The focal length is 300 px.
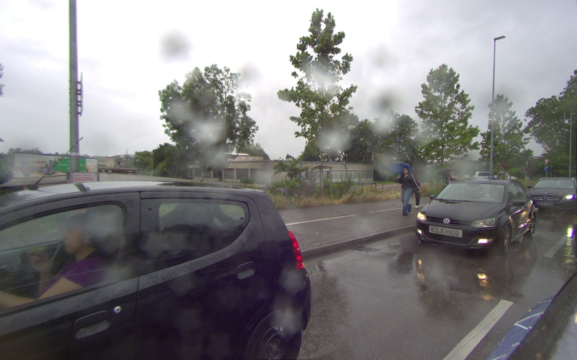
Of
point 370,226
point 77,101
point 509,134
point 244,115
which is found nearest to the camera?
point 77,101

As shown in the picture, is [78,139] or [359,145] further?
[359,145]

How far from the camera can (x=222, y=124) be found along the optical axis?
36.7 metres

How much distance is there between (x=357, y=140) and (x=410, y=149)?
47.7 ft

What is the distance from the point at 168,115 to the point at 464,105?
30335mm

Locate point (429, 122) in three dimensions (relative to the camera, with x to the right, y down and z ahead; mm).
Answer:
(10728, -3831, 22097)

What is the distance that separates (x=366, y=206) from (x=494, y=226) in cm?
607

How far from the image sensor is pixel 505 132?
28321 millimetres

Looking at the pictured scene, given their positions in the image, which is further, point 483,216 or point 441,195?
point 441,195

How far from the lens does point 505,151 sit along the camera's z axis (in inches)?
1106

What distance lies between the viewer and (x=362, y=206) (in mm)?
11577

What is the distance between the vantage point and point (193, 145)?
1286 inches

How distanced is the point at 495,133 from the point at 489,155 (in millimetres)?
2080

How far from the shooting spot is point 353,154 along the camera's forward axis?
7330 cm

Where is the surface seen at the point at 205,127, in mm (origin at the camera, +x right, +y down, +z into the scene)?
(-9144, -5512, 34521)

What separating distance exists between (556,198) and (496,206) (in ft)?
31.3

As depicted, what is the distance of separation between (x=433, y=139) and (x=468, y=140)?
79.9 inches

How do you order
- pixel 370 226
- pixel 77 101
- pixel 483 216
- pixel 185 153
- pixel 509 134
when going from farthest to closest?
pixel 185 153 > pixel 509 134 > pixel 370 226 > pixel 77 101 > pixel 483 216

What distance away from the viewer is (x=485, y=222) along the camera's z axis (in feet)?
18.1

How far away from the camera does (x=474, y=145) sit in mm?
20843

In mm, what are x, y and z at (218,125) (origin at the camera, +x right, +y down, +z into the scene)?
(-7744, -5752, 35152)

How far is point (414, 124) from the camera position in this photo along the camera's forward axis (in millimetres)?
66844
